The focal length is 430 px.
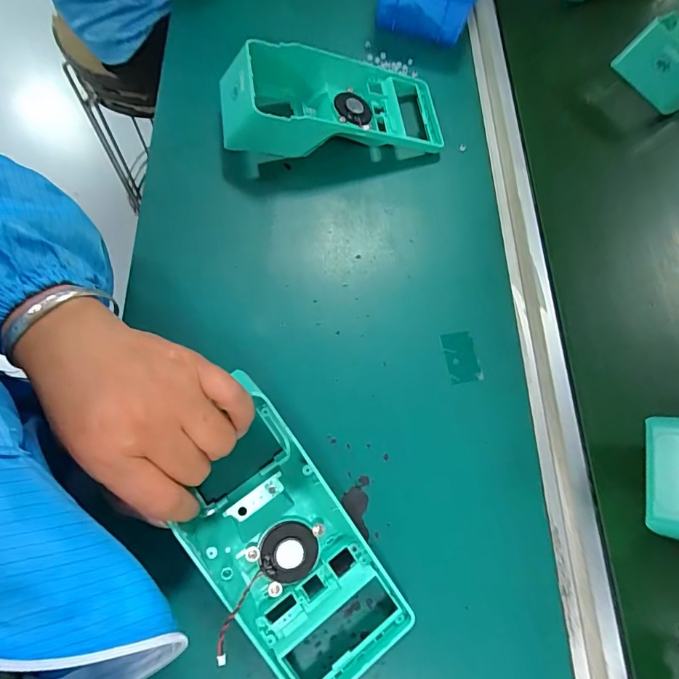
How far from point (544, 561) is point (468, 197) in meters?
0.29

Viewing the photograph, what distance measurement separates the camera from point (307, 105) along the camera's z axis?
1.240 ft

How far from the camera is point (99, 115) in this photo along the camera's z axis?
0.80 m

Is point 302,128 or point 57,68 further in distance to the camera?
point 57,68

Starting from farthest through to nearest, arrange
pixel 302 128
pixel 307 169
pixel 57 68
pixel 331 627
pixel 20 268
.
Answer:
1. pixel 57 68
2. pixel 307 169
3. pixel 302 128
4. pixel 331 627
5. pixel 20 268

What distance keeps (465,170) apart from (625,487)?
0.29 metres

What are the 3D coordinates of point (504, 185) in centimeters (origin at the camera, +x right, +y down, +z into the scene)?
(14.8, -13.8, 38.4)

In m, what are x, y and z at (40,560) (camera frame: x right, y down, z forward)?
(-0.122, 0.090, 0.176)

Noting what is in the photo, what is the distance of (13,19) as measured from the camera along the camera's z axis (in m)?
0.74

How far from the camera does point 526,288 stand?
35.3cm

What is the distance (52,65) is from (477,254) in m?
0.85

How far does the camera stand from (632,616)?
0.29m

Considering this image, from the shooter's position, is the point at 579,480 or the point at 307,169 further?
the point at 307,169

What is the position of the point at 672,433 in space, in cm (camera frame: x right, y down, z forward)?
(22.8, 6.4, 29.4)

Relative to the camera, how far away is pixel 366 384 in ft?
1.03

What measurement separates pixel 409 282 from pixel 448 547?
0.19 meters

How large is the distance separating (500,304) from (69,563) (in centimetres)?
31.7

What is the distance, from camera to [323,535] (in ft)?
0.87

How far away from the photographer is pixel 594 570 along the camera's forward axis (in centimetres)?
29.1

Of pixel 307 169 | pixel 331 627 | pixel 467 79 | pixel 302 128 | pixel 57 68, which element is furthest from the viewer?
pixel 57 68

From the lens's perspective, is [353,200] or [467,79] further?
[467,79]

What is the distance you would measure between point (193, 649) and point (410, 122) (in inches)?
17.36

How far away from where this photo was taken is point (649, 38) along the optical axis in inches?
16.02
